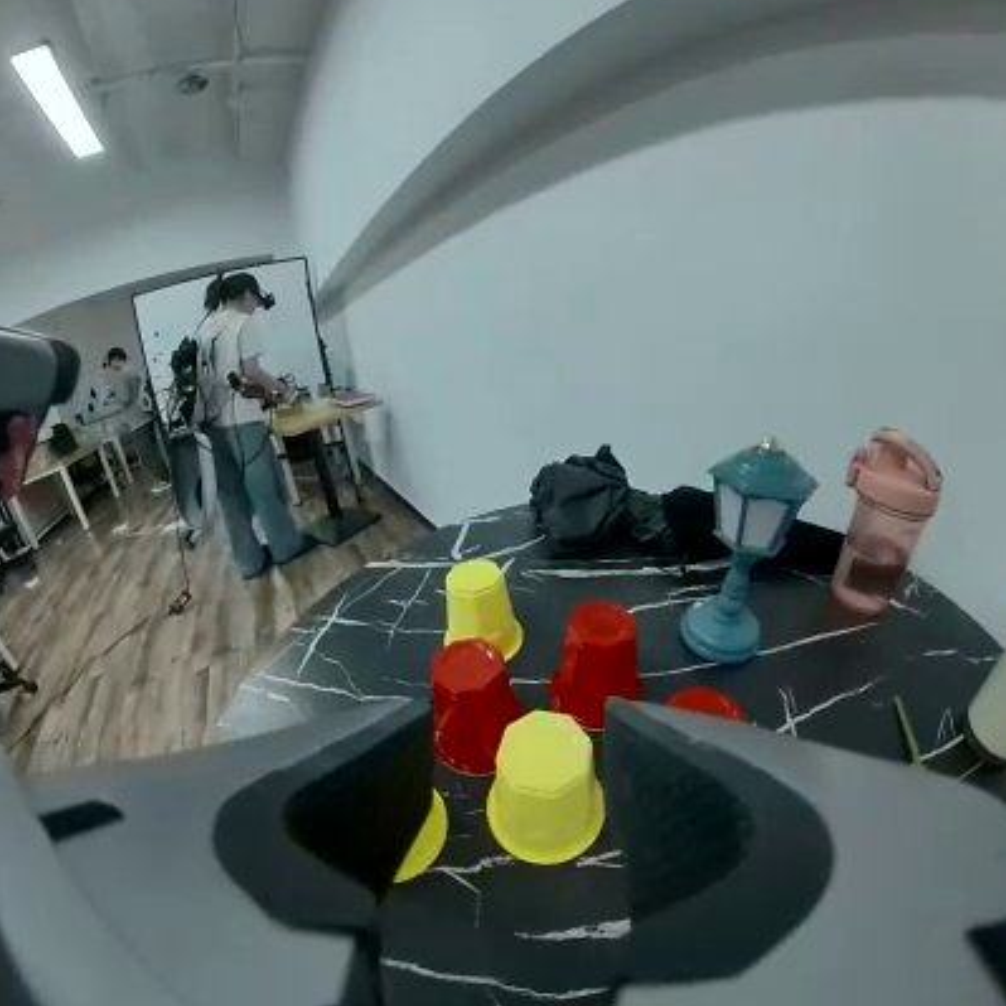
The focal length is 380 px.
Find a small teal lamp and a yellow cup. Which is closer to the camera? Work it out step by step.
Small teal lamp: at (762, 485), depth ≈ 23.5 cm
Yellow cup: at (477, 593), depth ≈ 30.6 cm
Depths: 23.5 < 30.6
Answer: small teal lamp
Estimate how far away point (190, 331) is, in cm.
195.8
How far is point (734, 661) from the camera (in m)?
0.296
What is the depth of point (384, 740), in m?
0.081
